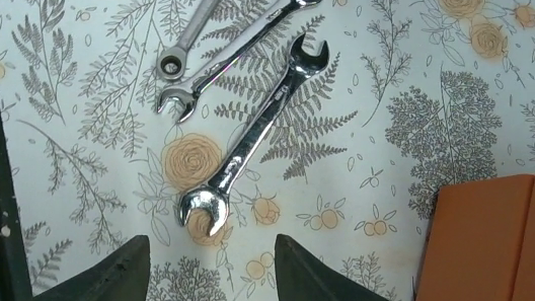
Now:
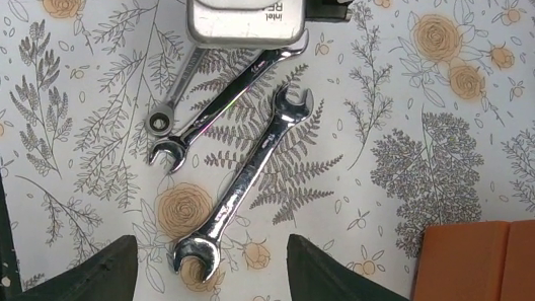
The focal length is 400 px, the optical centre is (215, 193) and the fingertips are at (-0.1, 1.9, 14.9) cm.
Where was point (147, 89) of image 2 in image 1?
[156, 34]
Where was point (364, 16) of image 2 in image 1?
out of view
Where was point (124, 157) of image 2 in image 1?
[131, 105]
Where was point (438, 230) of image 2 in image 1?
[452, 191]
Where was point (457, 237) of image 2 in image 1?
[475, 195]
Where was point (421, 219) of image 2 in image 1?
[435, 180]
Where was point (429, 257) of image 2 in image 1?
[442, 219]
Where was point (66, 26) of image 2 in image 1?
out of view
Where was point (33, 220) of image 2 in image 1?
[35, 166]
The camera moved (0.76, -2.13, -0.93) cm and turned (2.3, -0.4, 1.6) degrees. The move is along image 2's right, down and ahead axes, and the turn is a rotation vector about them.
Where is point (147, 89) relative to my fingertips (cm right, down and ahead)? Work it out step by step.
Match in image 1: (156, 34)
Lens distortion: small
With the camera's turn undone = (156, 34) rotated by (-2.3, 0.4, -1.6) degrees = (156, 54)
Shift in y = 54 - 89 = -35 px
Pixels from centre = 54 - 193 = -139 px
Depth = (focal length * move down - pixels from centre * move ahead) / shift = (400 * (-2.13) - (-139) * (-0.93)) / (-35) = (-852 - 129.27) / (-35) = -981.27 / (-35) = 28.0 cm
Right of the camera = (x - centre x) * depth / focal length = (147 - 215) * 28.0 / 400 = -4.8 cm
Down from the camera = (y - centre y) * depth / focal length = (89 - 193) * 28.0 / 400 = -7.3 cm
From the fingertips = (right, down, depth) - fingertips = (-4.8, -7.3, 28.0) - (-0.1, 1.9, 14.9) = (-4.7, -9.2, 13.1) cm
Is that point where the fingertips would close? no
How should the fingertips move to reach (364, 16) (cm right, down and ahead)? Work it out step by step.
Match in image 1: out of view, so can't triangulate
Depth by eye: about 30.3 cm
Right of the camera: about 11.4 cm
Down from the camera: about -13.6 cm
From the fingertips = (right, down, depth) - fingertips = (11.4, -13.6, 30.3) - (-0.1, 1.9, 14.9) = (11.5, -15.5, 15.4) cm
Is that point where the fingertips would close? no
